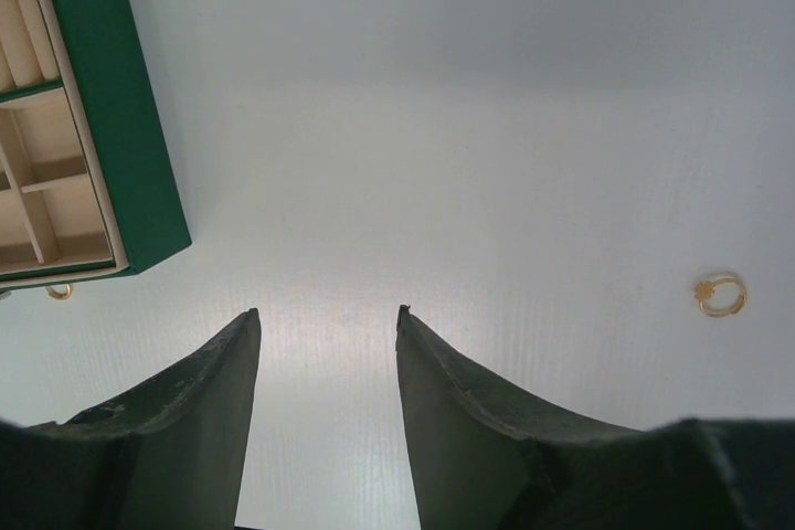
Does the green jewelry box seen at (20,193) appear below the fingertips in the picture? no
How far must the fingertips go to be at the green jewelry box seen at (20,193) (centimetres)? about 18.6cm
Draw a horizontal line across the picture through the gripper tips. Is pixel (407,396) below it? yes
